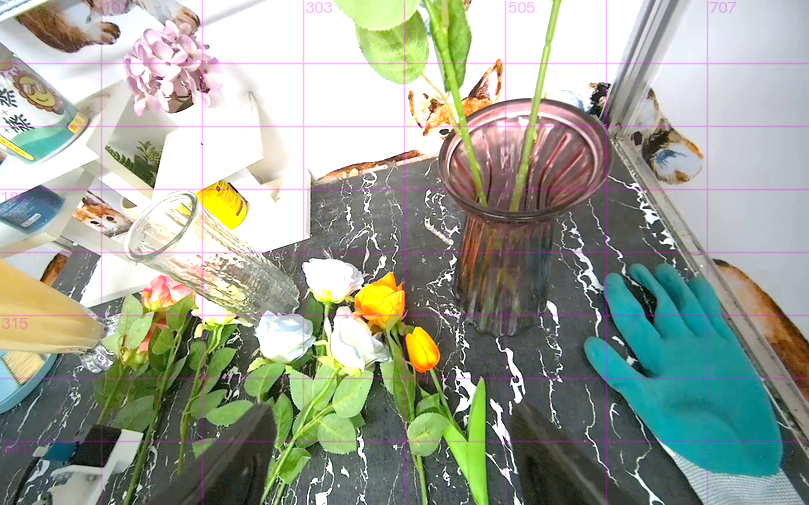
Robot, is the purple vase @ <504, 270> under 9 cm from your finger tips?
No

